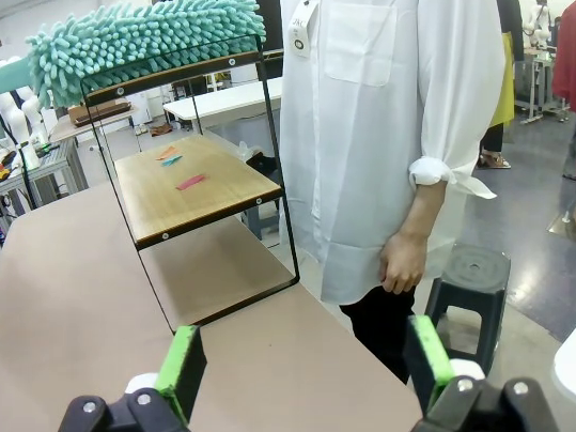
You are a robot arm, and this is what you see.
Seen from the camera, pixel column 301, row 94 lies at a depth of 746 millimeters.
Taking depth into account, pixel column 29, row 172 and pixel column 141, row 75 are 2218 millimeters apart.
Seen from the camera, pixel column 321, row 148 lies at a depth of 708 millimeters.
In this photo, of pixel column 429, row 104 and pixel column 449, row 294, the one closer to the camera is pixel column 429, row 104.
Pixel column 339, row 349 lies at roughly 457 millimeters from the camera.
